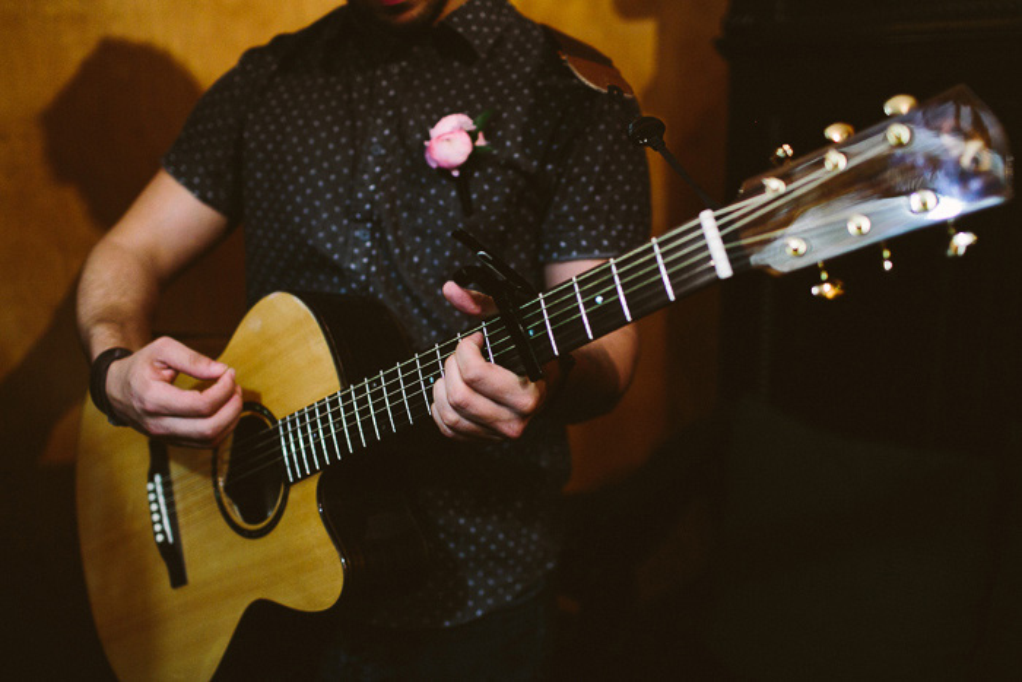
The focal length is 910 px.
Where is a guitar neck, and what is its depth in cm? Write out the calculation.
Pixel: (695, 256)
Opposite edges: (281, 443), (999, 127)
Apparent span = √((999 - 281)² + (443 - 127)²) = 784 px
Real span ≈ 54.6 cm
Depth = focal length × real span / apparent span = 910 × 54.6 / 784 = 63.4 cm
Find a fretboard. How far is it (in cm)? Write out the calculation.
Pixel: (542, 326)
Opposite edges: (283, 453), (735, 247)
Apparent span = √((735 - 283)² + (453 - 247)²) = 497 px
Real span ≈ 41.4 cm
Depth = focal length × real span / apparent span = 910 × 41.4 / 497 = 75.8 cm
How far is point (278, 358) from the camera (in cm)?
99.2
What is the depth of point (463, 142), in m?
0.971
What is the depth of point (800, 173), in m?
0.632
